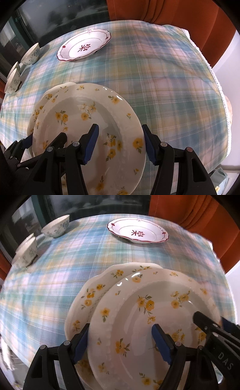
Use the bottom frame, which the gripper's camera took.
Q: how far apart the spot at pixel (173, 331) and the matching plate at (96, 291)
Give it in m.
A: About 0.132 m.
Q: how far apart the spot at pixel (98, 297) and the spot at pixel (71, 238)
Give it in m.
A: About 0.254 m.
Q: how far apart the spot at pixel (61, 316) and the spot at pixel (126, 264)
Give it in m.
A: About 0.141 m.
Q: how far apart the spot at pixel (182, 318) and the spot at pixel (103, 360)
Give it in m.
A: About 0.134 m.
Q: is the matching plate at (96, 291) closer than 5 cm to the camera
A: No.
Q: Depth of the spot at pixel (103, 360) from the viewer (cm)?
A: About 8.0 cm.
